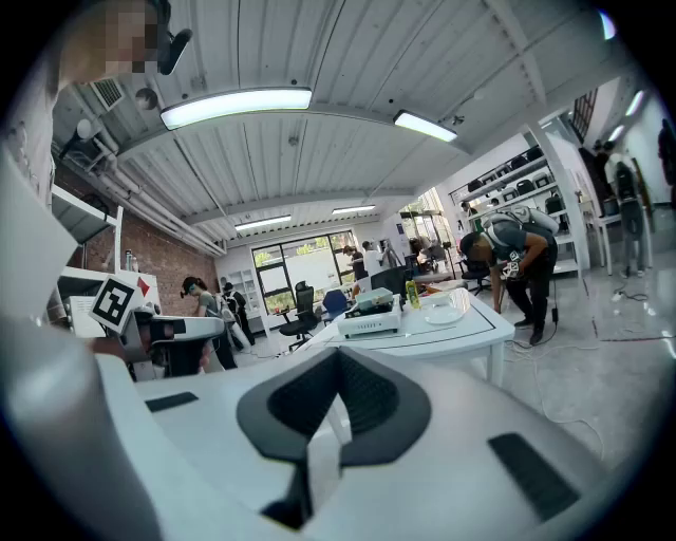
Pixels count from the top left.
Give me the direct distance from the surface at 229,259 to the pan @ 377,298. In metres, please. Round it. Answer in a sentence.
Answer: From the surface at 229,259 to the pan @ 377,298 it is 4.5 m.
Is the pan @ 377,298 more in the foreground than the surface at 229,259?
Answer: yep
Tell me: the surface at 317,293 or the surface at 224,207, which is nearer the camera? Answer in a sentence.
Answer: Depth-wise, of the surface at 317,293 and the surface at 224,207, the nearer is the surface at 224,207.
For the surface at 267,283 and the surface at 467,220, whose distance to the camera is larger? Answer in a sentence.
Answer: Seen from the camera, of the surface at 267,283 and the surface at 467,220 the further one is the surface at 267,283.
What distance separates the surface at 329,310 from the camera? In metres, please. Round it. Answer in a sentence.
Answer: The range from the camera to the surface at 329,310 is 2.7 m.
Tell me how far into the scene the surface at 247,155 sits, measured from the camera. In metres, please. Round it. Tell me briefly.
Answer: The camera depth at the surface at 247,155 is 1.7 m.
